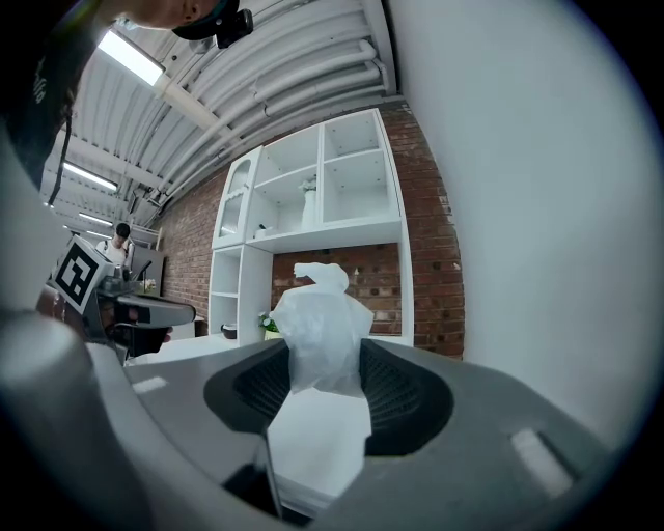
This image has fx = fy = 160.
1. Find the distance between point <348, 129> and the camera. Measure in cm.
68.4 centimetres.
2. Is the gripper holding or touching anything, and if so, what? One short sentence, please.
The gripper appears to be holding a white, translucent plastic bag between its black fingers.
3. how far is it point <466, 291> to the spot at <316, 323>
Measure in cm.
81.9 centimetres.
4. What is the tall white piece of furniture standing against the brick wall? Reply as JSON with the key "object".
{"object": "shelving unit"}
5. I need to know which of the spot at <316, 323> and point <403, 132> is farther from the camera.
Point <403, 132>.
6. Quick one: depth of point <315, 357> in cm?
8.6 centimetres.
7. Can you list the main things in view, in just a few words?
Plastic bag, gripper, shelves, vase, brick wall, pipes, lights, person, black-and-white marker
